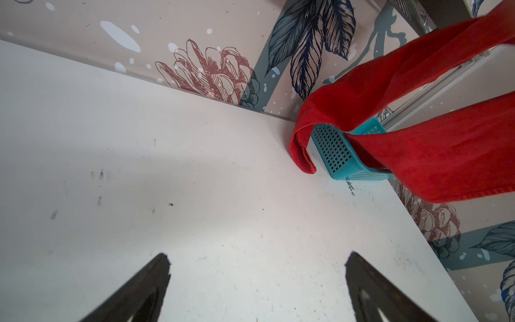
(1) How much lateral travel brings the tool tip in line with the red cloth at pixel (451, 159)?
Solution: 31 centimetres to the right.
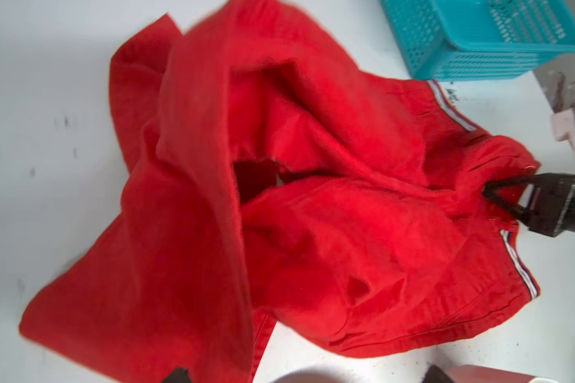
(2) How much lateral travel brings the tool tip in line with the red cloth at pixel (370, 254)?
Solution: 6 centimetres to the right.
